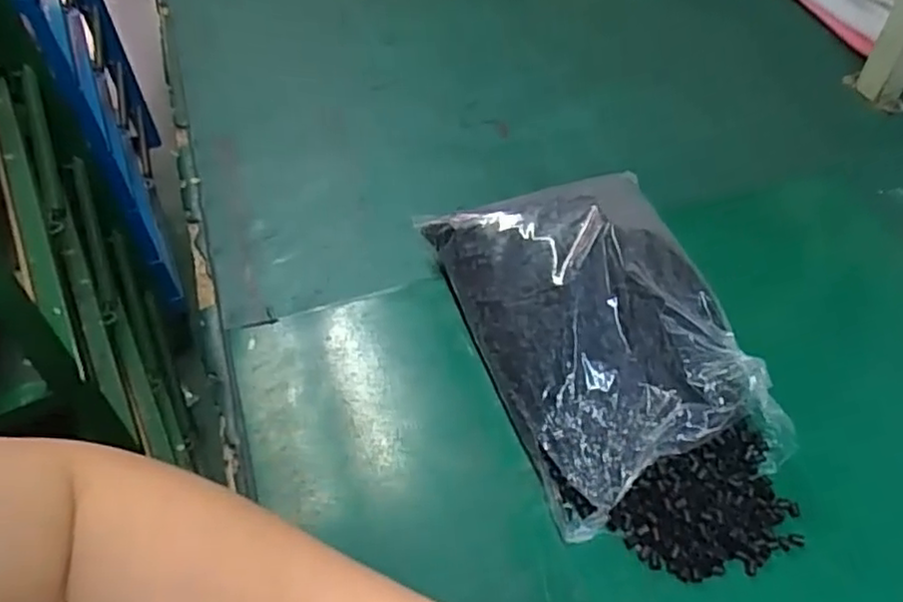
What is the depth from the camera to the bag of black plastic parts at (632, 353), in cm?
49.6
